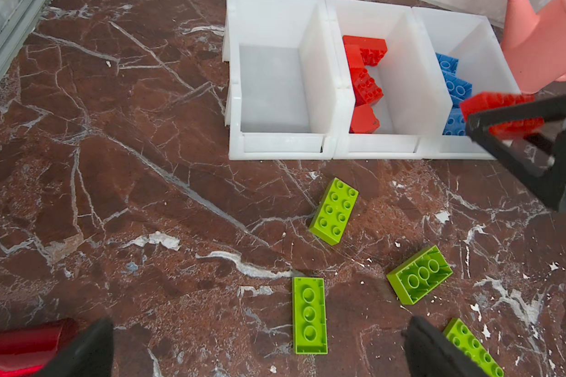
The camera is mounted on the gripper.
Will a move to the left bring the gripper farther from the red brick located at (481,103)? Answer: yes
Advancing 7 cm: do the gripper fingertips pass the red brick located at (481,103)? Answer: no
